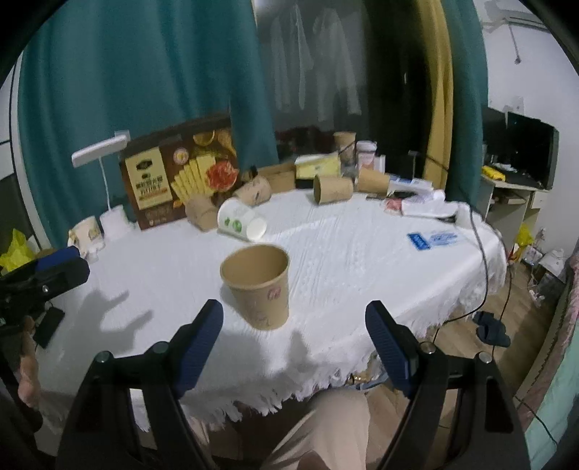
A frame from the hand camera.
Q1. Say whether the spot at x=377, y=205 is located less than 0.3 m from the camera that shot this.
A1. no

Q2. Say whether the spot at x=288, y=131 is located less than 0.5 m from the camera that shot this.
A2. no

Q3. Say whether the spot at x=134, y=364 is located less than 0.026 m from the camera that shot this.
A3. no

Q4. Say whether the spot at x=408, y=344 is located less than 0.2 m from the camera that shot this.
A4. yes

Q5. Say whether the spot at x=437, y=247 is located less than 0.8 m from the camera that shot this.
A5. yes

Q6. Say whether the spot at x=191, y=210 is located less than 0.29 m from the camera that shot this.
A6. no

